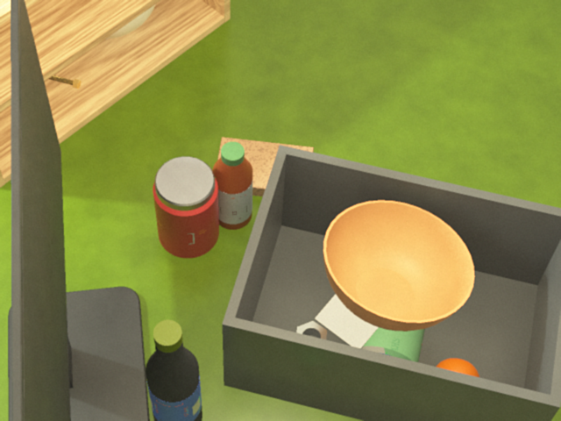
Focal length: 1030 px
estimated depth of the bowl at (397, 265)	1.30 metres
the spot at pixel (107, 166) camera range	1.48 metres
which farther the spot at pixel (299, 250) or the spot at pixel (46, 244)	the spot at pixel (299, 250)
spatial distance the bottle at (234, 187) to the jar at (187, 207)	0.08 metres
distance from camera to the jar at (187, 207)	1.29 metres
nearer the camera, the bottle at (234, 187) or the spot at pixel (268, 334)	the spot at pixel (268, 334)
